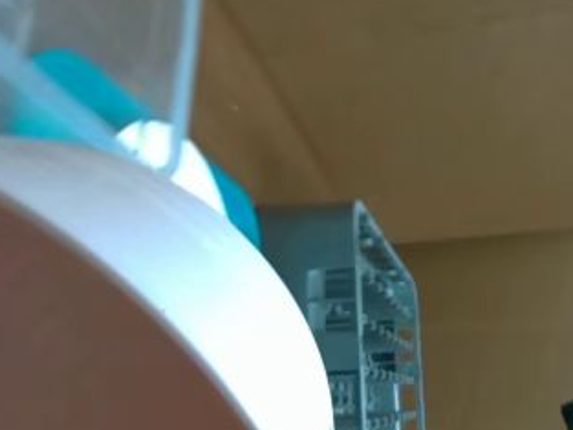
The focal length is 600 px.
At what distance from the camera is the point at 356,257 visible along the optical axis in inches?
22.07

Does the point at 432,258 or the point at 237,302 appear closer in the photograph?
the point at 237,302

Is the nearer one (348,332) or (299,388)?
(299,388)

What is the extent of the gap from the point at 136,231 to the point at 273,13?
1.825 ft

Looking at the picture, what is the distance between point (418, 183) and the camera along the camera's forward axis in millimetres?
936

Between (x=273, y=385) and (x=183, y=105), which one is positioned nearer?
(x=273, y=385)

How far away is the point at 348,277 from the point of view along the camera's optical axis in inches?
21.85

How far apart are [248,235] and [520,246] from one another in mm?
781

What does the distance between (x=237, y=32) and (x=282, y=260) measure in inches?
9.02

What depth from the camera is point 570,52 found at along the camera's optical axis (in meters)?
0.63

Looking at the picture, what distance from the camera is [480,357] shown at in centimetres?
110.3

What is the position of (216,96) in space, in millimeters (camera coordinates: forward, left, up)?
(536, 60, 103)

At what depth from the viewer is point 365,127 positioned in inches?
30.85

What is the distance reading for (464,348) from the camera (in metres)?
1.12

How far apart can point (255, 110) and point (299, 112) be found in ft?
0.46

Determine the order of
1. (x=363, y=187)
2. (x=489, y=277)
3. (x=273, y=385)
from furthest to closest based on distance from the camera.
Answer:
(x=489, y=277), (x=363, y=187), (x=273, y=385)

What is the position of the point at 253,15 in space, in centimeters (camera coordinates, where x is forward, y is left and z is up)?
(60.0, 3.1, 19.4)

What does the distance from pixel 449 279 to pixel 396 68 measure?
61.5 cm

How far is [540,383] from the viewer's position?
105.1cm

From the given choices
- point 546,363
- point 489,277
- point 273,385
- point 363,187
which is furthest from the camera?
point 489,277

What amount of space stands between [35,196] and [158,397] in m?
0.08

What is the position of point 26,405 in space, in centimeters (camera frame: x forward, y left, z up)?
(13.1, 5.7, -4.2)

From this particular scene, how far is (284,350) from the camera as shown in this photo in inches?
3.29
